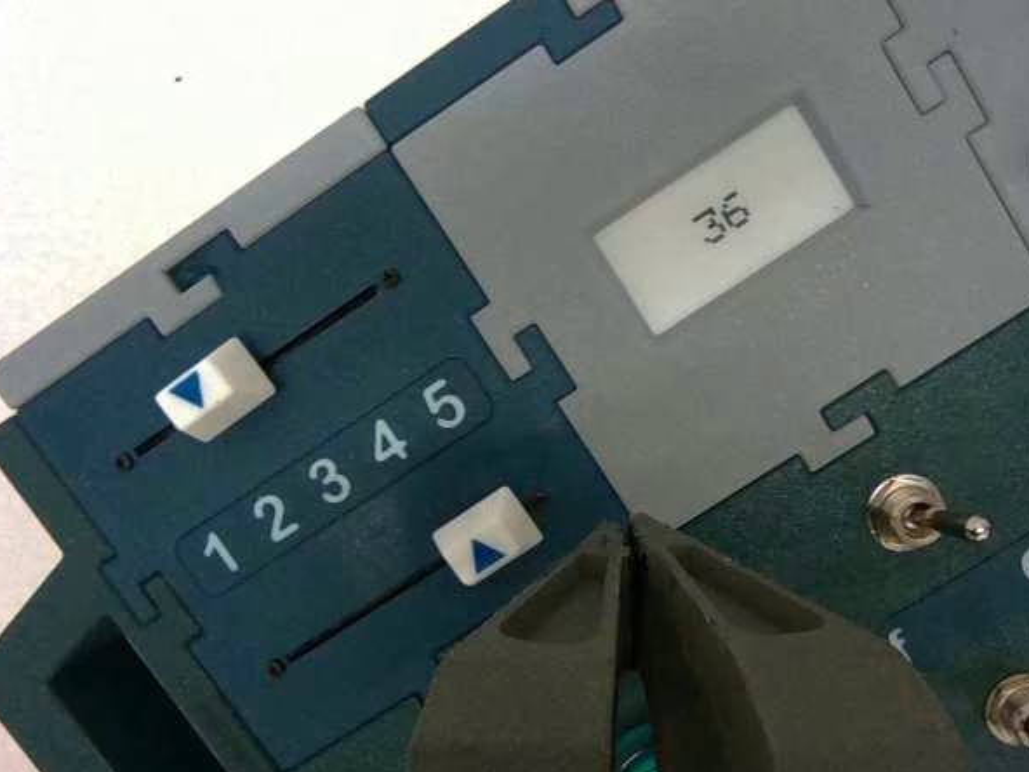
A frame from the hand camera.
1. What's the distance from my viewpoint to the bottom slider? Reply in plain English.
I'd say 0.152 m.
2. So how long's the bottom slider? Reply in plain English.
I'd say 0.019 m.
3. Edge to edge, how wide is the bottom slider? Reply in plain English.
Maybe 0.014 m.
